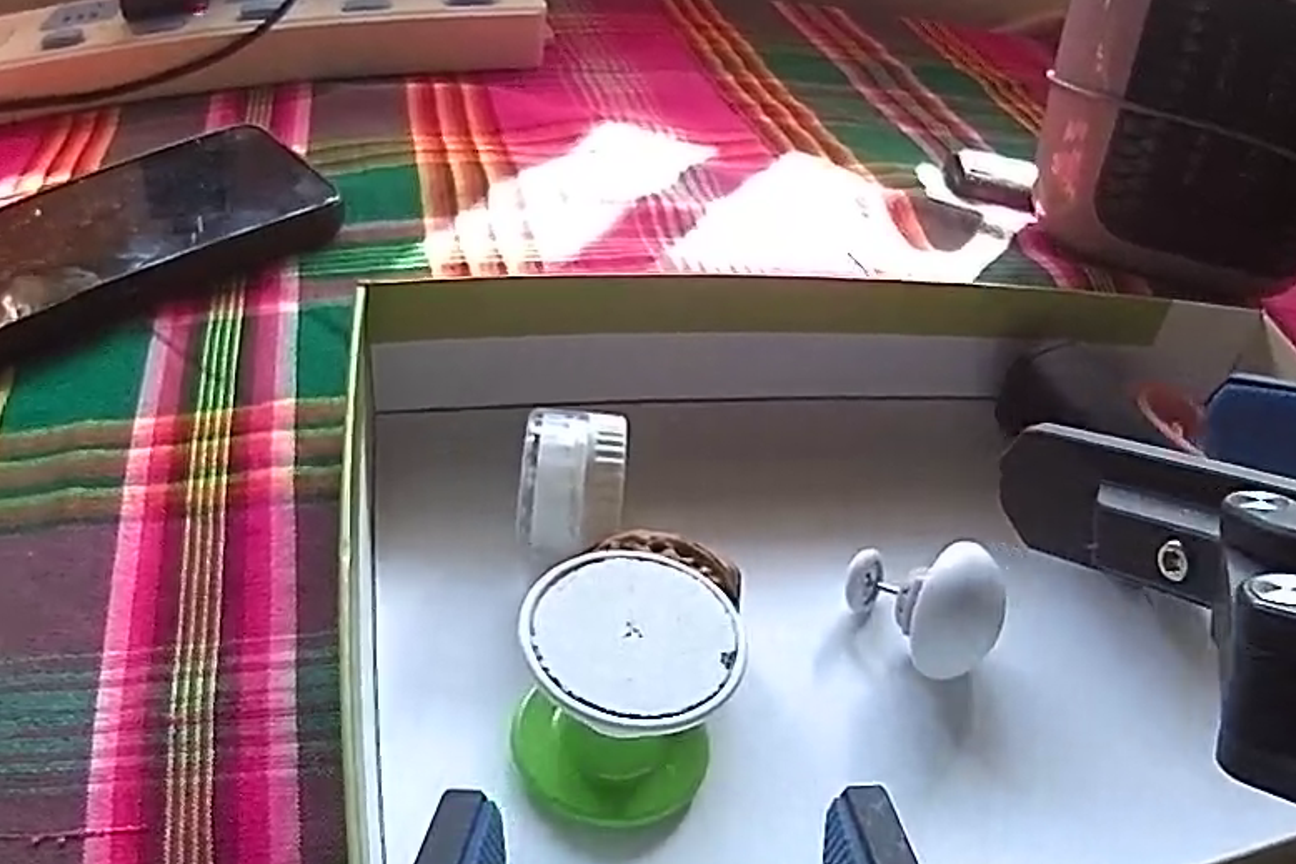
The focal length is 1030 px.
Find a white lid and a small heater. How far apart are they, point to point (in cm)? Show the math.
White lid: at (627, 636), depth ≈ 15.1 cm
Small heater: at (1220, 59), depth ≈ 25.9 cm
Difference in the image plane ≈ 24.6 cm
Depth difference = 25.9 - 15.1 = 10.8 cm
Total distance = √(difference in the image plane² + depth difference²) = √(24.6² + 10.8²) = 26.9 cm
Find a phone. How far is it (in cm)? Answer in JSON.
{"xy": [25, 277], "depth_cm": 23.0}
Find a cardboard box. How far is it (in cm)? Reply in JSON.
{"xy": [803, 420], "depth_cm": 23.9}
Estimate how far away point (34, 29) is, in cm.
32.6
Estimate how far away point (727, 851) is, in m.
0.164
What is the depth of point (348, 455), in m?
0.165
